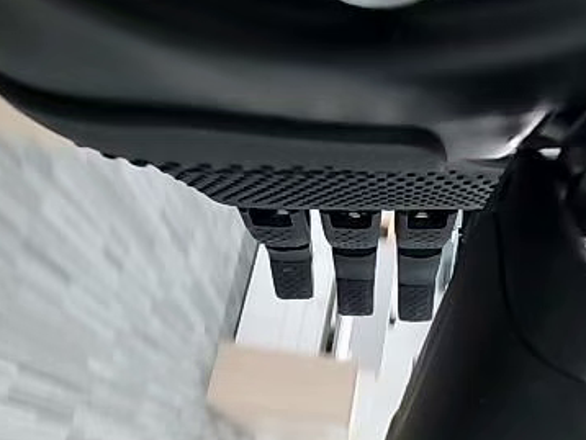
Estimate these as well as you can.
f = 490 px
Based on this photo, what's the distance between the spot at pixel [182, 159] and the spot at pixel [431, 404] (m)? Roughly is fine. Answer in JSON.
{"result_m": 0.05}

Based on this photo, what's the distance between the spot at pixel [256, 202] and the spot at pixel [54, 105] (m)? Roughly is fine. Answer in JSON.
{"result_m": 0.05}

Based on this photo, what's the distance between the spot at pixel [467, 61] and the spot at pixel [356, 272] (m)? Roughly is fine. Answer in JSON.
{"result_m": 0.13}

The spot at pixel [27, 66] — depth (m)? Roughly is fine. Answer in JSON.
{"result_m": 0.06}

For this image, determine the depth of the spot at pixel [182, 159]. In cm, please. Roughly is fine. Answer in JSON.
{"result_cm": 8}

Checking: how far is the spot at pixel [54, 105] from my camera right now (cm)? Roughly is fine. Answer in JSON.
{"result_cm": 7}

